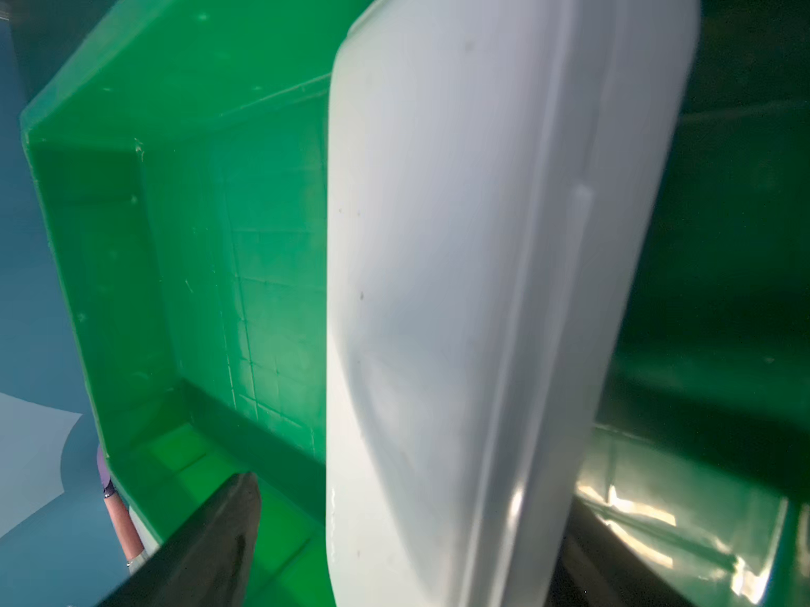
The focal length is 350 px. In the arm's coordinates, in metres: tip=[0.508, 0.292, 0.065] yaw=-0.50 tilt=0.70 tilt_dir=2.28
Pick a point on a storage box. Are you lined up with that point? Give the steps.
Storage box: pixel (97, 244)
Spot straight below the gripper: (461, 422)
Gap right in the image ≈ -0.255 m
Gap up in the image ≈ 0.050 m
Image right, in the arm's axes = (cos(yaw), sin(yaw)) = (cos(-0.50), sin(-0.50)) = (0.878, -0.479)
Image up, in the arm's axes = (-sin(yaw), cos(yaw)) = (0.479, 0.878)
Move = gap right × image right + gap up × image up = -0.255 × (0.878, -0.479) + 0.050 × (0.479, 0.878) = (-0.200, 0.166) m
Target = tip + move = (0.508, 0.292) + (-0.200, 0.166) = (0.308, 0.458) m
Distance to move = √((-0.200)² + 0.166²) = 0.260 m
Lined up (within 0.02 m)? 0.260 ≥ 0.02, so no
